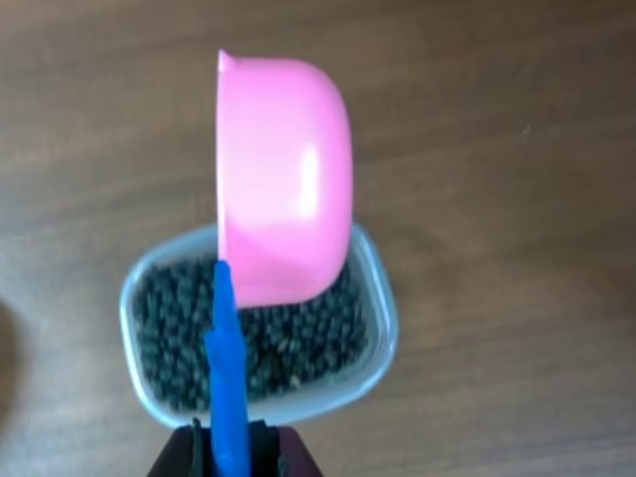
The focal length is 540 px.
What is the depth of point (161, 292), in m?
0.334
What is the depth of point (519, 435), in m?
0.359
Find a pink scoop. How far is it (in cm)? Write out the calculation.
Pixel: (283, 141)
Opposite edges: (218, 179), (352, 179)
Size in pixels = 352 − 218 = 134 px
True size ≈ 3.4 cm
Distance from the camera = focal length × true size ÷ size in pixels = 540 × 3.4 ÷ 134 = 13.7 cm
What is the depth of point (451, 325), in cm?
37.8
